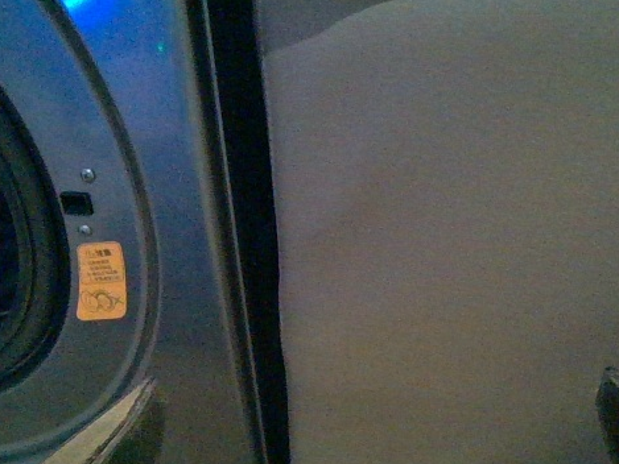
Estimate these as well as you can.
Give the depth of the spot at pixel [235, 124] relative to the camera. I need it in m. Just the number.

0.310

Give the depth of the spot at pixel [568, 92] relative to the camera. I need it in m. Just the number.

0.270

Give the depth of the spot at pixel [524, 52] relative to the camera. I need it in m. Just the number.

0.264

